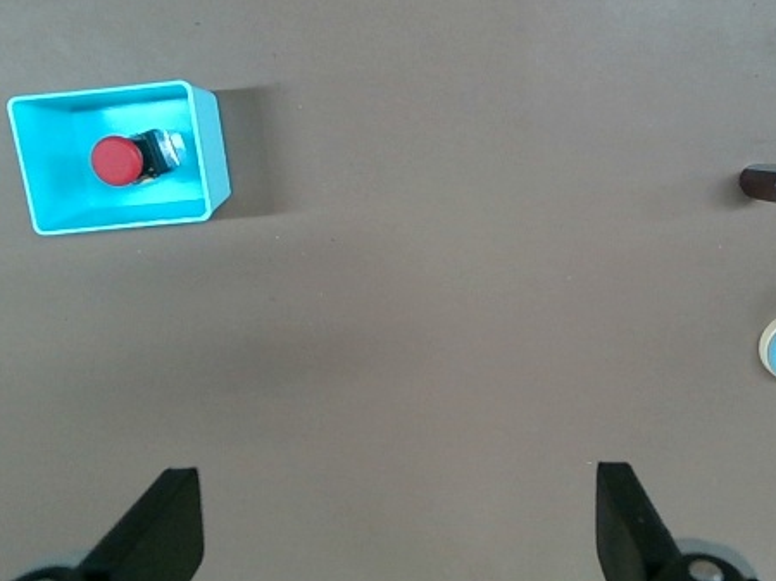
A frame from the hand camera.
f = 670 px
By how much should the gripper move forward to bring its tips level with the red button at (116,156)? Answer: 349 mm or so.
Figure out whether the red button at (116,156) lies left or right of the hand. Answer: Left, I think.
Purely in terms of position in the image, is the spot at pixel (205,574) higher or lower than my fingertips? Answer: In the image, the spot at pixel (205,574) appears lower than the fingertips.
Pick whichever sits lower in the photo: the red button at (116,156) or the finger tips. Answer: The finger tips are lower in the photo.
